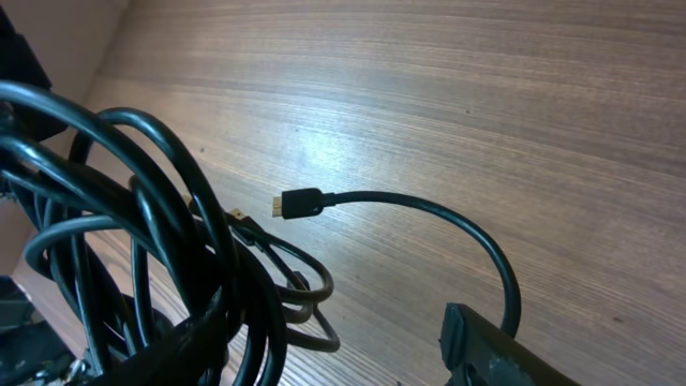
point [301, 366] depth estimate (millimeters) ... 418
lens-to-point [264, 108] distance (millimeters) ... 543
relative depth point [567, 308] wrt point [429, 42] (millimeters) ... -125
